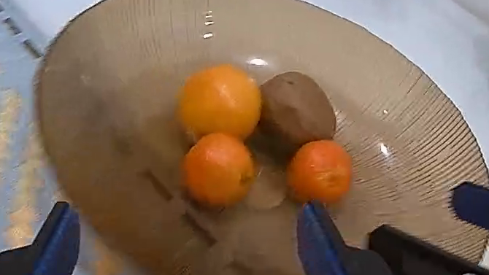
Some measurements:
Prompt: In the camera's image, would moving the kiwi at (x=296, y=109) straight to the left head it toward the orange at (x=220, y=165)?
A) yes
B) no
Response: A)

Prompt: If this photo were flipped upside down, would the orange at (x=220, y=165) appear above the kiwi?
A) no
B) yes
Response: B)

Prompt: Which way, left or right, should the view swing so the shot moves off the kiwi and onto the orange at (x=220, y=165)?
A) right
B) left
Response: B)

